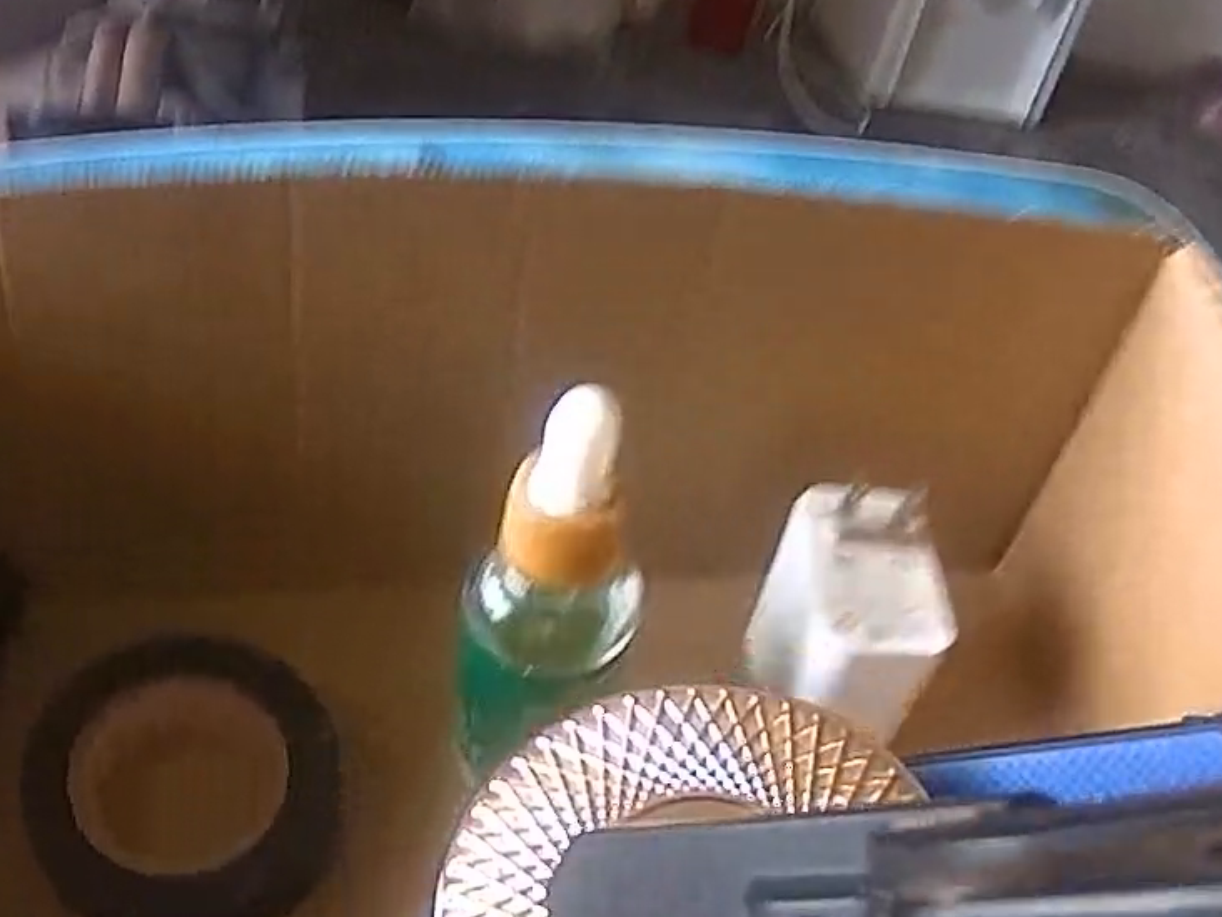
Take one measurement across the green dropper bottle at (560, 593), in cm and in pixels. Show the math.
True size ≈ 3.1 cm
Edge pixels: (484, 559), (636, 628)
Size in pixels = √((636 − 484)² + (628 − 559)²) = 167 px
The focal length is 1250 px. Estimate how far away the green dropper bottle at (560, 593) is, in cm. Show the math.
Depth = focal length × true size / size in pixels = 1250 × 3.1 / 167 = 23.2 cm
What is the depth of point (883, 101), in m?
1.457
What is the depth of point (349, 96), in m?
1.241
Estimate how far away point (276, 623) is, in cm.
27.9
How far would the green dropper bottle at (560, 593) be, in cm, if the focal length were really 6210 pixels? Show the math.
Depth = focal length × true size / size in pixels = 6210 × 3.1 / 167 = 115.3 cm
